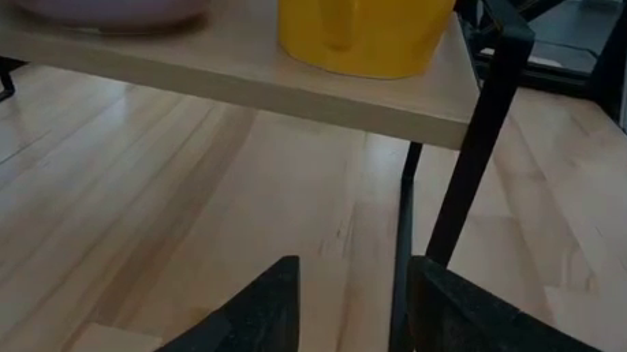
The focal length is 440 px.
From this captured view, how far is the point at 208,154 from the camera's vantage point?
39.0 centimetres

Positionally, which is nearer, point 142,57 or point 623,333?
point 142,57

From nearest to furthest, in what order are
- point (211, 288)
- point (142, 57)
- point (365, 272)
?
point (142, 57) → point (211, 288) → point (365, 272)

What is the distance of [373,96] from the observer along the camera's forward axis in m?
0.168

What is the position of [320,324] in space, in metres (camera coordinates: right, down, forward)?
(0.004, 0.086, 0.252)

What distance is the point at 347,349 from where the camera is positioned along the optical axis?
9.44 inches

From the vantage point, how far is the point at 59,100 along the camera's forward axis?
0.434 metres

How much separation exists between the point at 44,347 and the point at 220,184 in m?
0.170

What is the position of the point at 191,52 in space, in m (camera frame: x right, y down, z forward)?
(-0.049, -0.050, 0.182)

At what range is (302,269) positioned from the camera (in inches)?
11.35

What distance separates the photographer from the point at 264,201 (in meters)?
0.345

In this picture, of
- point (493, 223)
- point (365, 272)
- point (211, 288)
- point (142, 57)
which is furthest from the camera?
point (493, 223)

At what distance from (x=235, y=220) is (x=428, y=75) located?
182 mm

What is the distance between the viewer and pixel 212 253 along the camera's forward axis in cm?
28.9

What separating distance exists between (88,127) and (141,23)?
25.5 centimetres

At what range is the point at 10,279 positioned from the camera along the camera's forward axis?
9.83 inches

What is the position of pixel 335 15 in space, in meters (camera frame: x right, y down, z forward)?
(0.008, -0.059, 0.167)

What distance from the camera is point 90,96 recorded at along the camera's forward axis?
44.9 cm

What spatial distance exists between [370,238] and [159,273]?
148mm

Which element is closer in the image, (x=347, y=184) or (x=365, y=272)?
(x=365, y=272)

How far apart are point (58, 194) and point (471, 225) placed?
1.034ft

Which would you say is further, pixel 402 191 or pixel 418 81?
pixel 402 191

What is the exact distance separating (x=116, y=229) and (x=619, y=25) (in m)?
0.672
